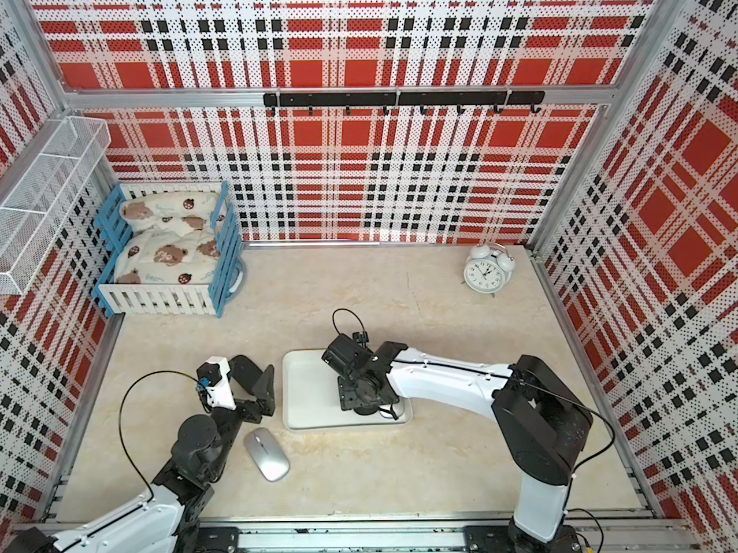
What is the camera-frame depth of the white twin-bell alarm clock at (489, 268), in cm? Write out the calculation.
Real span ≈ 13.3 cm
Edges: (480, 291), (498, 244)
Apparent span = sqrt((498 - 480)^2 + (291 - 244)^2) = 50 px
Focal length ≈ 420 px
Depth = focal length * real span / apparent span = 420 * 13.3 / 50 = 111.7 cm
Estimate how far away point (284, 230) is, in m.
1.27
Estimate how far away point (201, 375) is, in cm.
68.8
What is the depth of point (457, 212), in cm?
120.4
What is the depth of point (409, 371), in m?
0.61
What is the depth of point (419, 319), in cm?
106.5
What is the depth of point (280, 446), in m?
0.87
